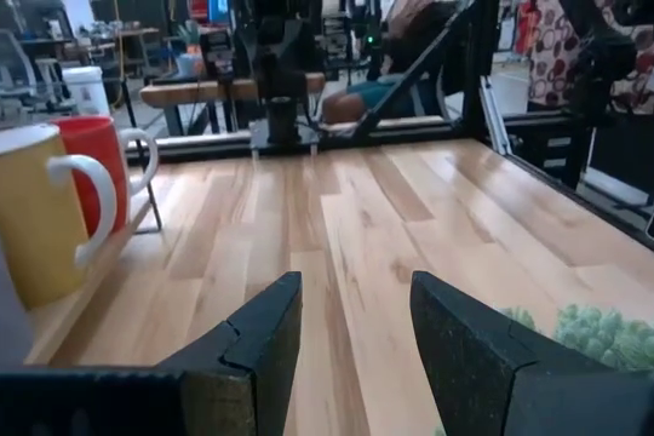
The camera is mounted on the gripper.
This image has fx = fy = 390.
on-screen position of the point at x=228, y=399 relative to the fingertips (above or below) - below
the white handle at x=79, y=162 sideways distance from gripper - left by 17.9 cm
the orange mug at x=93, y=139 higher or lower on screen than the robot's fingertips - higher
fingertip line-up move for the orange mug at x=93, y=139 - left by 21.9 cm, up by 0.5 cm
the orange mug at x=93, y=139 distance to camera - 34.9 cm
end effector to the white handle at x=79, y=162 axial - 16.7 cm
